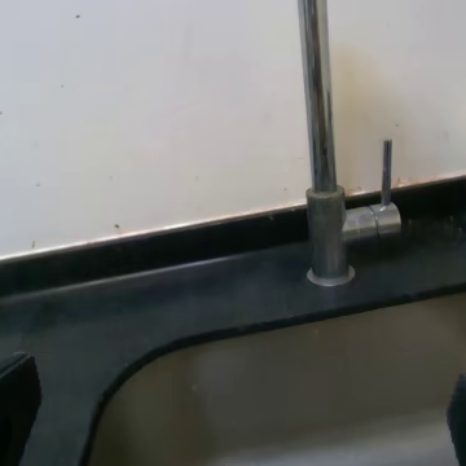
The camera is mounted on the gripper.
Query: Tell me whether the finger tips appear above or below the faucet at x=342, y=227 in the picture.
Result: below
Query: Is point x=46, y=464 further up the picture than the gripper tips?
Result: nope
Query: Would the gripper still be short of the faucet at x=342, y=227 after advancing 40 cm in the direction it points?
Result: nope
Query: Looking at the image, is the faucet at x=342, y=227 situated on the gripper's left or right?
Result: right
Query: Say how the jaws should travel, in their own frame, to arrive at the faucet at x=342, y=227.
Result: right 9.3 cm, down 11.8 cm and forward 31.4 cm
